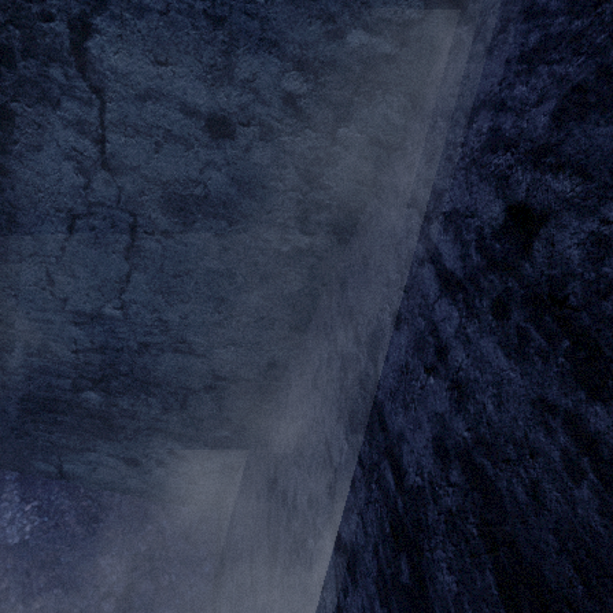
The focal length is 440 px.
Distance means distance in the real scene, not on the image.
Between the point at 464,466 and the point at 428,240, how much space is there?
1065mm

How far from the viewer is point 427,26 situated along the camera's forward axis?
257cm

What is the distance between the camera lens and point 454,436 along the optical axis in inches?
63.7

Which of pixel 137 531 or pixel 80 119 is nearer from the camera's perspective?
pixel 80 119

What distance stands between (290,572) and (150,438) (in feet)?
6.93

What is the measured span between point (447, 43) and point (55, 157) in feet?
8.06

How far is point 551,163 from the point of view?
1.56 m

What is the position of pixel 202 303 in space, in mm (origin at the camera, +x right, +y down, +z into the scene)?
(-832, -19, 3381)

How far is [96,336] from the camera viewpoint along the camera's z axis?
346cm

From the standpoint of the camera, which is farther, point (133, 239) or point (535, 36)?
point (133, 239)

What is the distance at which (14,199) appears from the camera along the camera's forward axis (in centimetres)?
280

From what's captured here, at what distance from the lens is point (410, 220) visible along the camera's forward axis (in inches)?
94.6

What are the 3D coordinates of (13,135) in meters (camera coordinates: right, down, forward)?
(-1.85, -1.08, 2.59)

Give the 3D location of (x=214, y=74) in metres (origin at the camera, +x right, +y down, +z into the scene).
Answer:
(-0.55, -1.37, 2.57)

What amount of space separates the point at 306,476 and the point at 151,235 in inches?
76.9

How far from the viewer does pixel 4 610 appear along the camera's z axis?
3.35 metres

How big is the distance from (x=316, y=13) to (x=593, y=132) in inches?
67.4

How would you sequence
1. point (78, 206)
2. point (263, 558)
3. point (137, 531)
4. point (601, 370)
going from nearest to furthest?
point (601, 370)
point (78, 206)
point (263, 558)
point (137, 531)

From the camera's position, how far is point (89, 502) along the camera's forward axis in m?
4.33

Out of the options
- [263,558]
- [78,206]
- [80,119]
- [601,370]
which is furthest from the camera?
[263,558]

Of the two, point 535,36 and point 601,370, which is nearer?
point 601,370

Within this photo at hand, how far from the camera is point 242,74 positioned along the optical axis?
8.48 ft

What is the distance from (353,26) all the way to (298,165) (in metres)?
0.81
